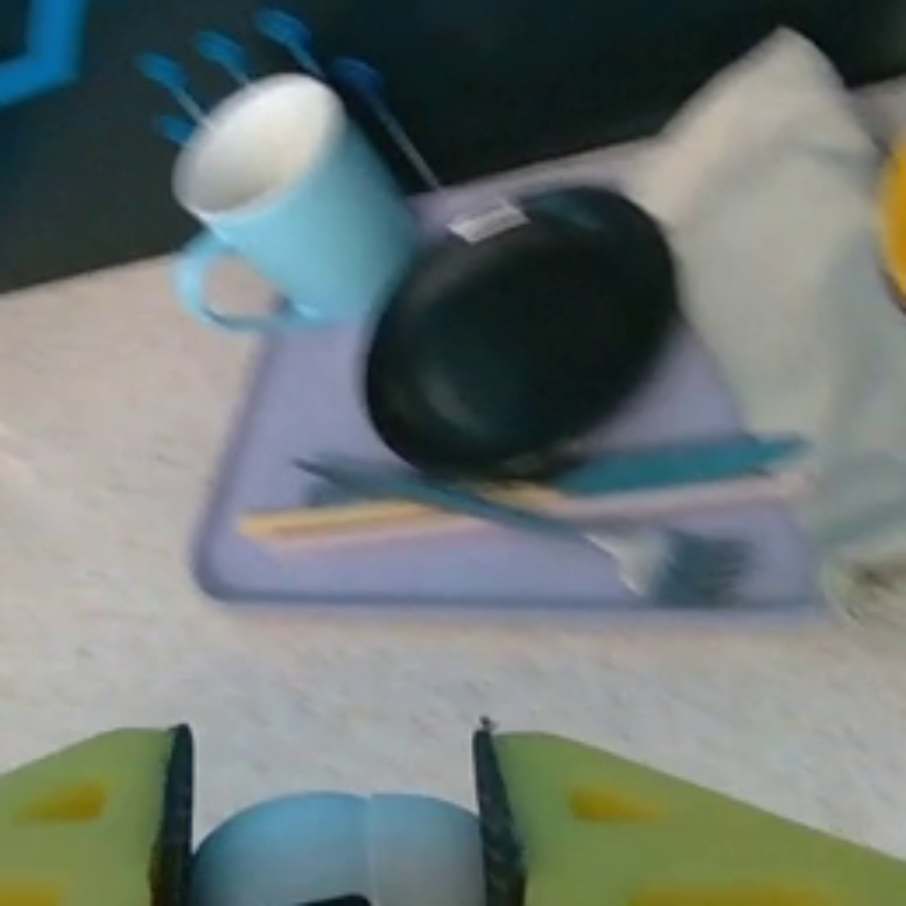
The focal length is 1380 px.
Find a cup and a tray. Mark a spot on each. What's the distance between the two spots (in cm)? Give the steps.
Cup: pixel (285, 194), depth ≈ 59.4 cm
Tray: pixel (253, 557), depth ≈ 61.9 cm
Gap across the image ≈ 16.3 cm
Depth gap = 61.9 - 59.4 = 2.5 cm
Total distance = sqrt(gap across the image^2 + depth gap^2) = sqrt(16.3^2 + 2.5^2) = 16.5 cm
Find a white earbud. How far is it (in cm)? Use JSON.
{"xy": [320, 893], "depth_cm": 8.0}
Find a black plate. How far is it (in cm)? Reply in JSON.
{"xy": [522, 323], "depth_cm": 60.3}
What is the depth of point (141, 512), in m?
0.683
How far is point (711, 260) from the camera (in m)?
0.554
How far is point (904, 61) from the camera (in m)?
0.587
